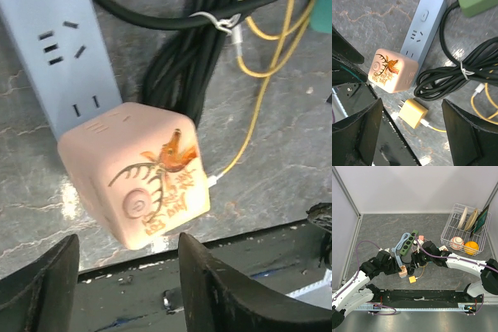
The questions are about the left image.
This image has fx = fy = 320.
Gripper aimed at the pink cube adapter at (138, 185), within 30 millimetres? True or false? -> True
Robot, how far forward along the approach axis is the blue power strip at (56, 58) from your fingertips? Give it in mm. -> 83 millimetres
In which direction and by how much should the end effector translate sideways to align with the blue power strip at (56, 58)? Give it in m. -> 0.037 metres left
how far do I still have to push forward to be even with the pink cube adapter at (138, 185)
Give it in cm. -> 2.0 centimetres
